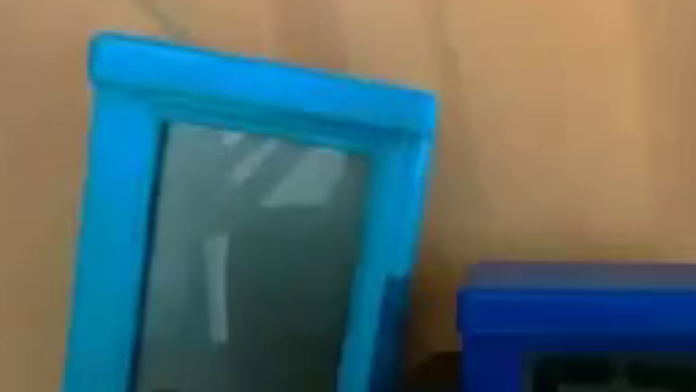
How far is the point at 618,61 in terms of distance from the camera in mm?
104

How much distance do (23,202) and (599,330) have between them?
70 millimetres

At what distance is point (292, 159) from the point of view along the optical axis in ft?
0.306

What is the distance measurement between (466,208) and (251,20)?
0.033 m

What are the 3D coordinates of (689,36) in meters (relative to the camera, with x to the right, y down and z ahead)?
(0.041, -0.020, 0.103)

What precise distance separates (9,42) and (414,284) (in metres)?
0.054

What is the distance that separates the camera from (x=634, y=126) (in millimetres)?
104

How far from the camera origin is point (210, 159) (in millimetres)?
94

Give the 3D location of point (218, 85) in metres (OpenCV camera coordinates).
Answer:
(-0.012, -0.011, 0.091)

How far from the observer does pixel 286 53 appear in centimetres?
10.8

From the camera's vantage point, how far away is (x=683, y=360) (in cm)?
8.4

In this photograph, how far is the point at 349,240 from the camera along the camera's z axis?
0.094 metres

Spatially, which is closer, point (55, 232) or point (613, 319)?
point (613, 319)

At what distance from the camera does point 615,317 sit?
0.273 feet

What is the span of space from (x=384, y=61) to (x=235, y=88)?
0.023 meters

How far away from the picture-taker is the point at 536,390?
3.41 inches

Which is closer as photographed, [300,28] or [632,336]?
[632,336]

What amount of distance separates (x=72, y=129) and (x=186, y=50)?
27 millimetres

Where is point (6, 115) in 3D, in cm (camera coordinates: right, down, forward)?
(-3.8, -0.9, 11.3)

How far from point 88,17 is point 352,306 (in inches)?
1.84

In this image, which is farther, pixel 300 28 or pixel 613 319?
pixel 300 28
